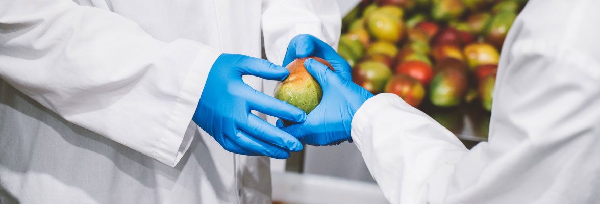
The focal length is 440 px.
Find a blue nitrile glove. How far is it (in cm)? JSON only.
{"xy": [238, 107], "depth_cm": 60.8}
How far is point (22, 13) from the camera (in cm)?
56.8
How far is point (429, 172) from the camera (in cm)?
48.2
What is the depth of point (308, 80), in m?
0.668
